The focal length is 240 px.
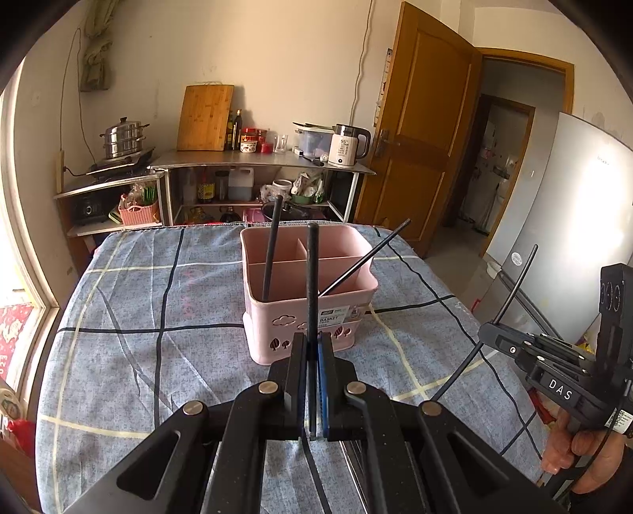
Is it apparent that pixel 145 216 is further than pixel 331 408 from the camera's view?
Yes

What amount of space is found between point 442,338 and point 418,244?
1.708 meters

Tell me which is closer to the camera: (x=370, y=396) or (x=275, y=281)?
(x=370, y=396)

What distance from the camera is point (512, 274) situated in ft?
2.477

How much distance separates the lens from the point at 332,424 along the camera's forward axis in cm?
6.6

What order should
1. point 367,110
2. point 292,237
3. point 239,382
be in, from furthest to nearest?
point 367,110 > point 292,237 > point 239,382

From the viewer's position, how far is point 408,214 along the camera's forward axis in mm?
1666

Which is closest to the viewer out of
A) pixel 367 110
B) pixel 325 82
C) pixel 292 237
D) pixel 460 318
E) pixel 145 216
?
pixel 292 237

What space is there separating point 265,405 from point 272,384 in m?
0.010

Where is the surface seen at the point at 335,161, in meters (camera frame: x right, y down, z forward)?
(0.117, -0.614, 1.192)

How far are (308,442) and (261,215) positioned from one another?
1348 mm

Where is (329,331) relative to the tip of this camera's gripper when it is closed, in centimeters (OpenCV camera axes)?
(2.0, 3.2, 16.6)

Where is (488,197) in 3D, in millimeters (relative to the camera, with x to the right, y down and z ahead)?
(2786, -1270, 2988)

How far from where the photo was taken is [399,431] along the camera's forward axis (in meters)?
0.058

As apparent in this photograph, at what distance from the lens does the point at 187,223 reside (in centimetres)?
136.1

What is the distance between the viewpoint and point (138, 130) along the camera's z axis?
865mm

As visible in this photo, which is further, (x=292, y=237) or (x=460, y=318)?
(x=460, y=318)

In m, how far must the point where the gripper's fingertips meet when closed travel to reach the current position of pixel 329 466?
0.177

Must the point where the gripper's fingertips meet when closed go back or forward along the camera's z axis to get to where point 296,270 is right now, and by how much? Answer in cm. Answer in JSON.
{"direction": "forward", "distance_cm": 13.9}

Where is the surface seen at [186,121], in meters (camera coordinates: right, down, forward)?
(-0.762, -0.936, 1.095)

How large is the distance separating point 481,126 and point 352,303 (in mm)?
3434

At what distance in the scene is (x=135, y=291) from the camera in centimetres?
33.1

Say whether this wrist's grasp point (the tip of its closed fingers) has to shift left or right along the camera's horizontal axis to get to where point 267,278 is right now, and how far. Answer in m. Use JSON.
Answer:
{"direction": "left", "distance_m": 0.038}

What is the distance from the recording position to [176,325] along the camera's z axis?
0.301 m

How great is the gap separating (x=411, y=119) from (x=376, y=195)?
1.883 ft

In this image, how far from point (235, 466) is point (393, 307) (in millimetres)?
399

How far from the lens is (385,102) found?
1.091 meters
